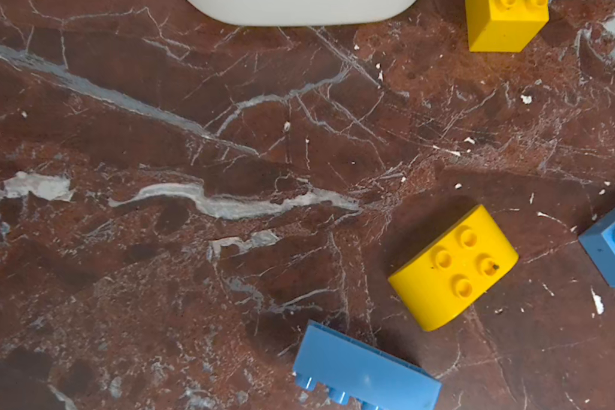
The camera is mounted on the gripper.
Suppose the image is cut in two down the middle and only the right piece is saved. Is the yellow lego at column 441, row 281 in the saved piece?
Yes

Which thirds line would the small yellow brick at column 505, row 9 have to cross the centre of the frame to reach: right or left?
Left

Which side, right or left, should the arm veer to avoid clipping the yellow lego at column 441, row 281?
Left

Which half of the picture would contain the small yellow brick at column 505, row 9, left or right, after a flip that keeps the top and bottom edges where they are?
Left

